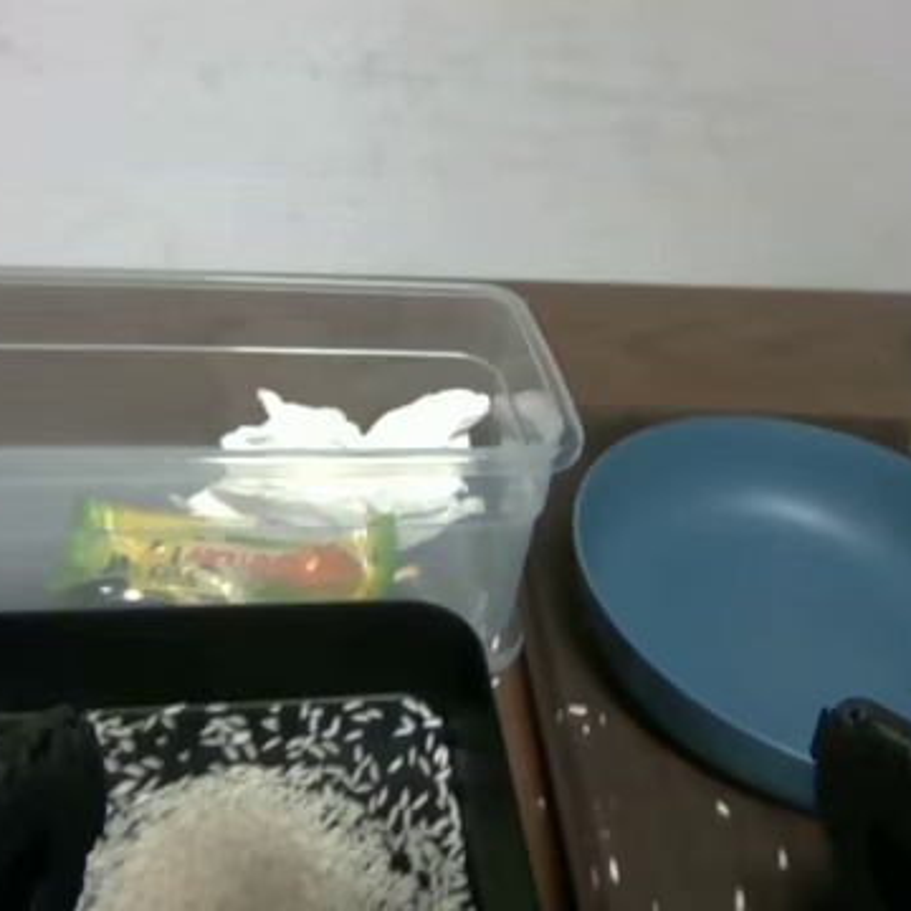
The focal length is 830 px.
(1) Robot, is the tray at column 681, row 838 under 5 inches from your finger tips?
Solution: no
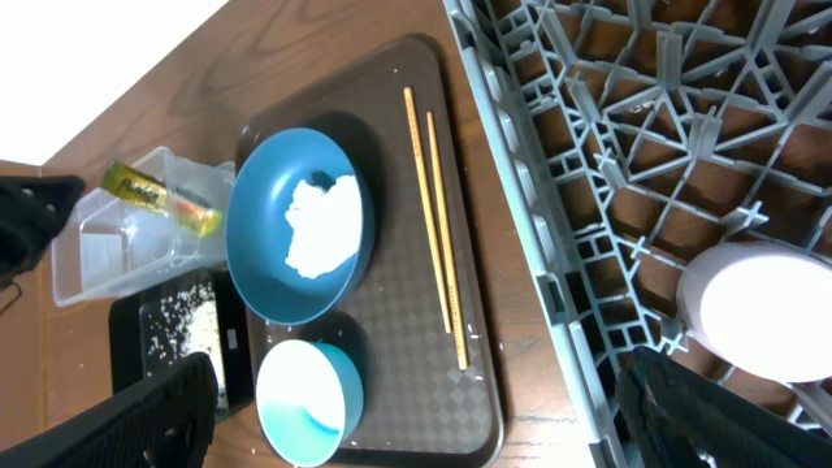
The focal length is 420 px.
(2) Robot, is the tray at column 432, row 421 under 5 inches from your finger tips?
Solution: no
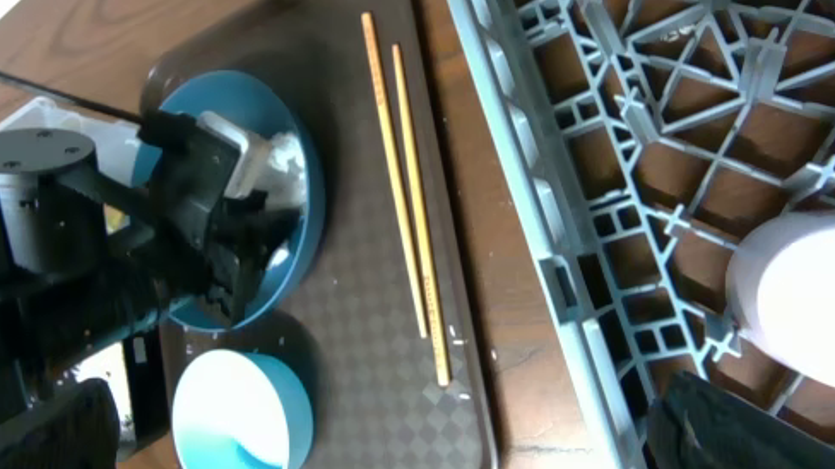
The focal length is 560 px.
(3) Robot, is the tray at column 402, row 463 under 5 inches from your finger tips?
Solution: no
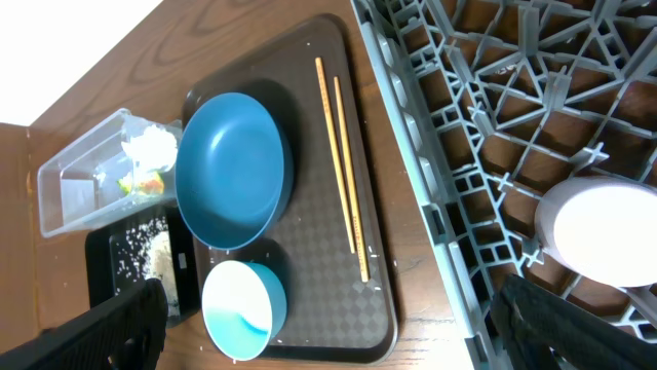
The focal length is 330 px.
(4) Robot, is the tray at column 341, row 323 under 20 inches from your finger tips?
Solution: yes
